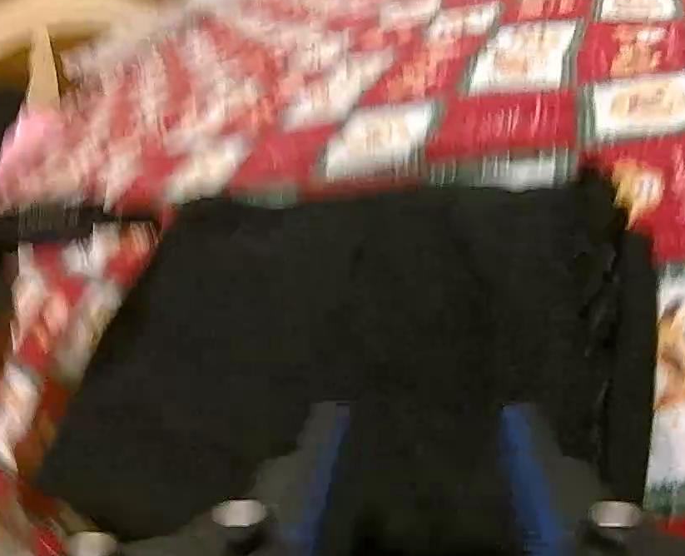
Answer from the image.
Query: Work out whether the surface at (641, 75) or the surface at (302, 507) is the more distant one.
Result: the surface at (641, 75)
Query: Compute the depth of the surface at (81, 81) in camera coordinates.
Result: about 1.697m
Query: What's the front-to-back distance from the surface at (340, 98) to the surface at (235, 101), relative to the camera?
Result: about 0.137m
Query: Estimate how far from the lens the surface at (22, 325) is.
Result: about 0.434m
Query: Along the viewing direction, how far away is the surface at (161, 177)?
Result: about 0.513m
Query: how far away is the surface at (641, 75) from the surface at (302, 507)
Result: about 0.349m
